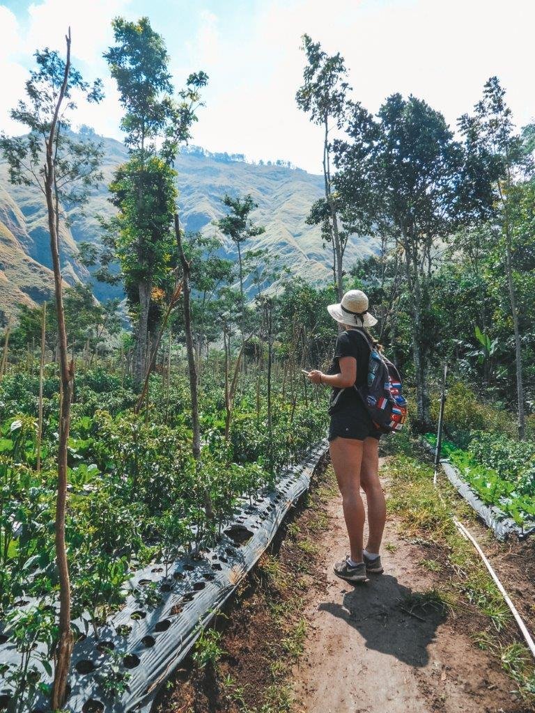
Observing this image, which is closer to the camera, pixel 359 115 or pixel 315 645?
pixel 315 645

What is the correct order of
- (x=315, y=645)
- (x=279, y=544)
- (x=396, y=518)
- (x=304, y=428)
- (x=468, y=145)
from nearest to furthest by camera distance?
(x=315, y=645), (x=279, y=544), (x=396, y=518), (x=304, y=428), (x=468, y=145)

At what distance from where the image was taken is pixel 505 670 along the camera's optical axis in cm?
211

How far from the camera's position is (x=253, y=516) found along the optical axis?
3.65m

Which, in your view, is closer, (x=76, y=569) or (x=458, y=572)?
(x=76, y=569)

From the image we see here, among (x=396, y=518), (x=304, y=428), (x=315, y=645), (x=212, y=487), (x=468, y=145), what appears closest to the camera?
(x=315, y=645)

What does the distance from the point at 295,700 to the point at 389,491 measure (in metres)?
3.95

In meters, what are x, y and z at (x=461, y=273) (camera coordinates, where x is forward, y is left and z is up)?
(21.97, -11.11, 4.77)

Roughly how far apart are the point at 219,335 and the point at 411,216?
30163 mm

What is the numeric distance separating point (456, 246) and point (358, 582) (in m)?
22.4

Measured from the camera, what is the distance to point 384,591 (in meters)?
2.91

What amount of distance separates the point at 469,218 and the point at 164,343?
26420 millimetres

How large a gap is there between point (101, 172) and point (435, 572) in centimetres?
2257

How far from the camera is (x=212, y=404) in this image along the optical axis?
29.5 ft

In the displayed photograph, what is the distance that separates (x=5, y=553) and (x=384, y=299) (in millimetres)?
19976

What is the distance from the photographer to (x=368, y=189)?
41.7 feet

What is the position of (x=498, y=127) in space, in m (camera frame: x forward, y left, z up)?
(10.05, -6.05, 6.00)

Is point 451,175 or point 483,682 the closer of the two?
point 483,682

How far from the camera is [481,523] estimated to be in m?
4.15

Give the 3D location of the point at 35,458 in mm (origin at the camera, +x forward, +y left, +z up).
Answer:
(4043, 2441, -1076)

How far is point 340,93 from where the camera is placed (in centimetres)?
1247

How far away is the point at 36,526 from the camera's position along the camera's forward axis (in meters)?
2.02

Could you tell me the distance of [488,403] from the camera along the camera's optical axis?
14422 millimetres
